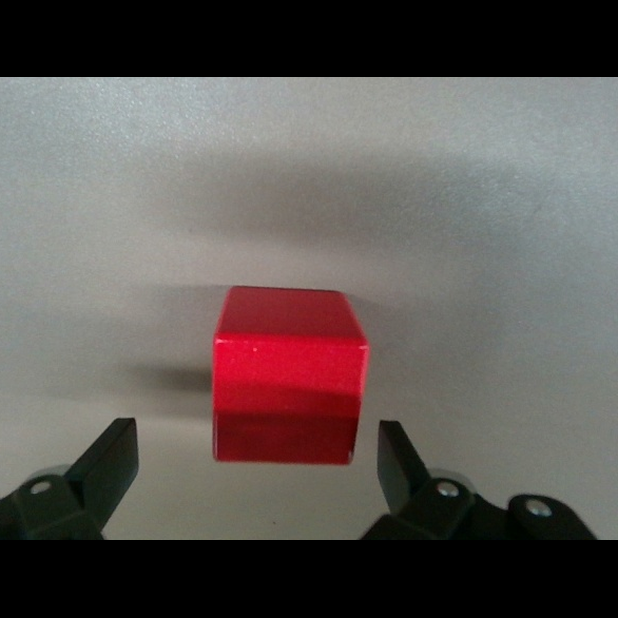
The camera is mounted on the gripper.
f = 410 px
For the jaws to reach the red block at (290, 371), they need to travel 0.013m to the right, 0.040m up and 0.031m back.
